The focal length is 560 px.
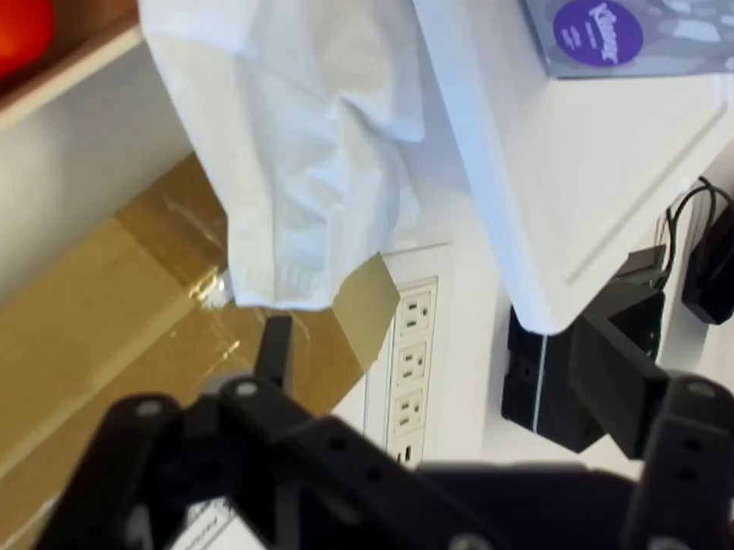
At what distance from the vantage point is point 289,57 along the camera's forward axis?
0.198 m

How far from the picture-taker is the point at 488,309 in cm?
42.6

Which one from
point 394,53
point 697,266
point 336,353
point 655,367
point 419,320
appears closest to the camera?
point 655,367

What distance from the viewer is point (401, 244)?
0.353m

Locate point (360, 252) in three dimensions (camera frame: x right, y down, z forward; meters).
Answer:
(-0.003, -0.010, 0.239)

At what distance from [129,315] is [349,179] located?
9.6 cm

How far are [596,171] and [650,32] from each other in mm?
113

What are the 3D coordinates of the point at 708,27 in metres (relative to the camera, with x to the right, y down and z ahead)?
(0.099, -0.072, 0.172)

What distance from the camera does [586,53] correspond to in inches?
7.99

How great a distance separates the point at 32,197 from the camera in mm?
210

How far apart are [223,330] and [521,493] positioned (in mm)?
150

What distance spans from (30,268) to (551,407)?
378 mm

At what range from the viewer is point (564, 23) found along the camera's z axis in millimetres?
198

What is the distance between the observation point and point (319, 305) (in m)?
0.229

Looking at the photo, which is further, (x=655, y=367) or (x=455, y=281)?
(x=455, y=281)

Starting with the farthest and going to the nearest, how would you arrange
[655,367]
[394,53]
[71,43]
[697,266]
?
1. [697,266]
2. [394,53]
3. [71,43]
4. [655,367]

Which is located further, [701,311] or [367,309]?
[701,311]

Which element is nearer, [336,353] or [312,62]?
[312,62]

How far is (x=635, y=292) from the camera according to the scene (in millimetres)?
451

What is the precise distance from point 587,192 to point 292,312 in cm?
15.8

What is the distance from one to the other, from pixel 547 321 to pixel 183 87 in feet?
0.577

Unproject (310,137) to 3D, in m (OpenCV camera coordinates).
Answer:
(-0.021, -0.052, 0.211)

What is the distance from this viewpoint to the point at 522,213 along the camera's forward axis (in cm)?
23.0
